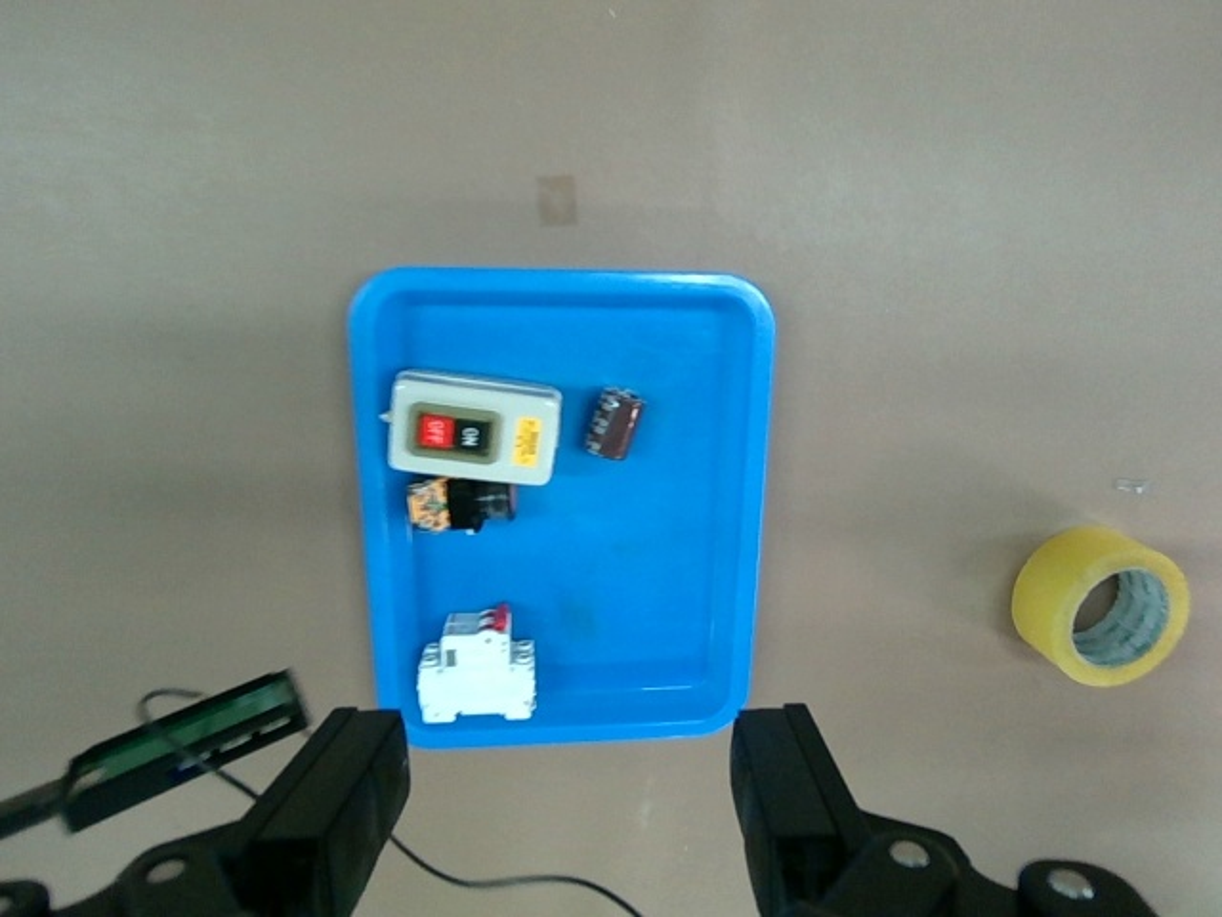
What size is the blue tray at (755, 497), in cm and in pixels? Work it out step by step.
Actual size ≈ 32.8 cm
Opposite edges: (561, 270), (561, 742)
Size in the image = 742 - 270 = 472 px
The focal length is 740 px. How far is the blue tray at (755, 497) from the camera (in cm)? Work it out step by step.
Depth = focal length · actual size / size in the image = 740 · 32.8 / 472 = 51.4 cm
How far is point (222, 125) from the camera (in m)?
0.432
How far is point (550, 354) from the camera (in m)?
0.487
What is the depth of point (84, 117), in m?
0.424
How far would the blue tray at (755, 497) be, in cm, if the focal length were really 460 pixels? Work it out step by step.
Depth = focal length · actual size / size in the image = 460 · 32.8 / 472 = 32.0 cm
